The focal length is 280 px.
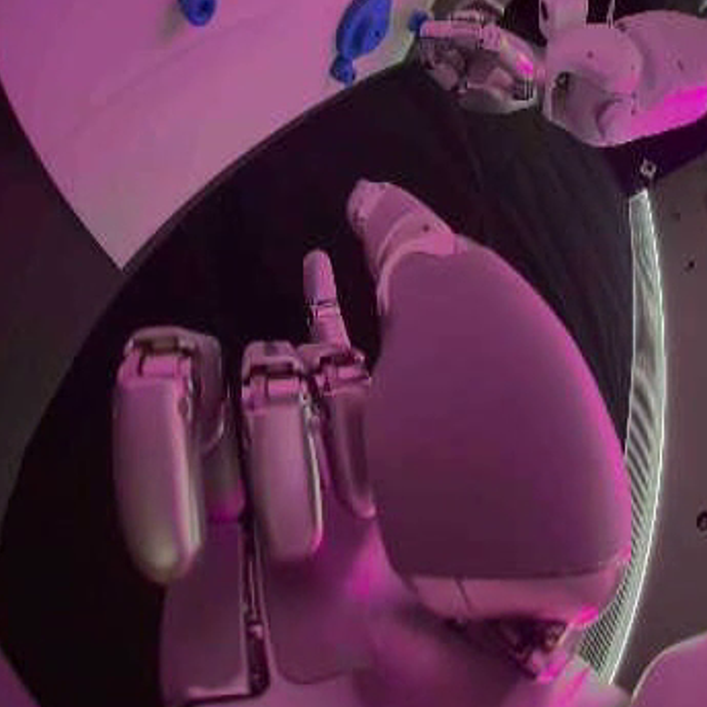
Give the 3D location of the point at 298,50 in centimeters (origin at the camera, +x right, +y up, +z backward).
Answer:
(-4.9, 17.8, -15.3)

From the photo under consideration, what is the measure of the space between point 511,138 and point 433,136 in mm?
450

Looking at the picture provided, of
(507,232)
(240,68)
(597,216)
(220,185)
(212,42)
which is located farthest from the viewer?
(597,216)

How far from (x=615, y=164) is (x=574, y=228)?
4.432 ft

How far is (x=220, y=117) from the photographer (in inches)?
5.95

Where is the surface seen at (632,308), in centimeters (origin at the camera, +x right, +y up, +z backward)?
(165.8, 16.8, -108.5)

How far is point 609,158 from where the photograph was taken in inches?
50.45

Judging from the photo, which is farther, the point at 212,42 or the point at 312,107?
the point at 312,107

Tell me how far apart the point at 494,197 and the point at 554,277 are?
13.75 inches

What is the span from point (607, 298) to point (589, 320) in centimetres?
28.8

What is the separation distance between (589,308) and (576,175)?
64.9 centimetres

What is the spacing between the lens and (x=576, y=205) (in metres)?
0.961

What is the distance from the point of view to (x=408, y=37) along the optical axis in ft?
0.814

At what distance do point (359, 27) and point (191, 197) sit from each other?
0.581 ft

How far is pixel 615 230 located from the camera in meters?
1.117

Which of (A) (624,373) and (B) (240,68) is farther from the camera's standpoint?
(A) (624,373)

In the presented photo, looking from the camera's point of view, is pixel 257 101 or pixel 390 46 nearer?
pixel 257 101

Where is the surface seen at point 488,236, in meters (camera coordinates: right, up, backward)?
(0.404, 0.279, -0.728)

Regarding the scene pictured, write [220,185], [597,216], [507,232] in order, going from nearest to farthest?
[220,185], [507,232], [597,216]

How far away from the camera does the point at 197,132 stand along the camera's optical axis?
144mm

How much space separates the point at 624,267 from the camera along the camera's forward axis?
1.095 meters

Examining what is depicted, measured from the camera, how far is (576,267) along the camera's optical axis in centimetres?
88.9

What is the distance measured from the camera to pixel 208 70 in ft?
0.368
